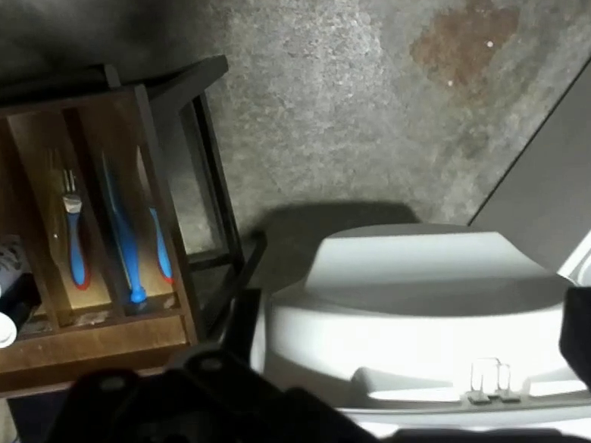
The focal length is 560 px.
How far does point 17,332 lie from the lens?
1.847 feet

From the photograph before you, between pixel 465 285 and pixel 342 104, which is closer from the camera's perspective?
pixel 465 285

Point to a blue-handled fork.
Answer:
[76, 243]

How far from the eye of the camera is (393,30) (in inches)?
48.38

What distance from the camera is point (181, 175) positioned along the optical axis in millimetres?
1182

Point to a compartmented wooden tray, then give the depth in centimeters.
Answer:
[88,341], 61.4 centimeters

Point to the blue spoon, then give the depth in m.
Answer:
[127,247], 0.595 m

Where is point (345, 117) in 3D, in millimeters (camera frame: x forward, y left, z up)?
(1273, -114, 236)

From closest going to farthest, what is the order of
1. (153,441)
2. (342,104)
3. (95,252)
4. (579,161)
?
(153,441)
(95,252)
(579,161)
(342,104)

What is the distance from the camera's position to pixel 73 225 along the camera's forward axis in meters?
0.588

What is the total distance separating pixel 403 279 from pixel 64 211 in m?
0.416

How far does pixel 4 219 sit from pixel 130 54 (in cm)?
71.2

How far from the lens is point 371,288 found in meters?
0.691

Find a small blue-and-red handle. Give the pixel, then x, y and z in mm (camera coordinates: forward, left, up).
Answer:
(161, 243), at (591, 141, -24)

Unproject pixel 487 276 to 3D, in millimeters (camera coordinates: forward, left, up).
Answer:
(714, -250, -72)

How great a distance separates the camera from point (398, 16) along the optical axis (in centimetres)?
122.1

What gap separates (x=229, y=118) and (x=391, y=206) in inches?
17.08

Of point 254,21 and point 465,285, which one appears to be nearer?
point 465,285

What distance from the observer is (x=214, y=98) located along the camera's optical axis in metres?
1.246

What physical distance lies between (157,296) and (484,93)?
3.171 ft

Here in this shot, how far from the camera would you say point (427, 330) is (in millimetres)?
527
